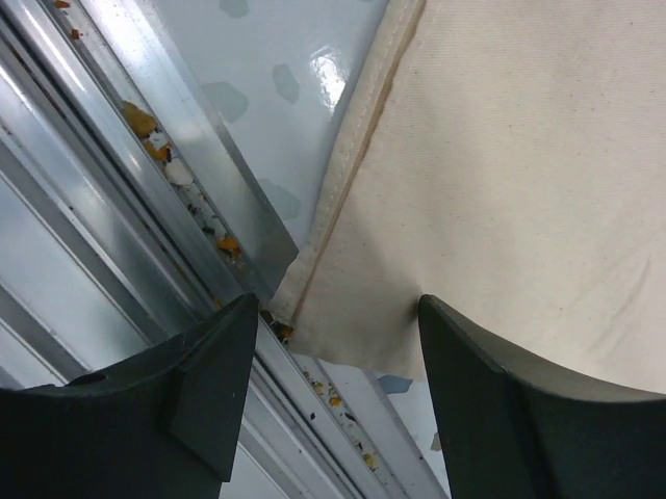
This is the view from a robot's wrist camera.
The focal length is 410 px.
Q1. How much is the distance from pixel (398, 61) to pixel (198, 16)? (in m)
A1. ~0.058 meters.

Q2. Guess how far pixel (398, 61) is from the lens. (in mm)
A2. ~124 millimeters.

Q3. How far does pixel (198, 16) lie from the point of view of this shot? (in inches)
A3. ~4.3 inches.

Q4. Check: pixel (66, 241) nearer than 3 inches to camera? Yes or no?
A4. No.

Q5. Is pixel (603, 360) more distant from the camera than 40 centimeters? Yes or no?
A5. No.

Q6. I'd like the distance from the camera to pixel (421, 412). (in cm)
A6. ~17.8 centimeters.

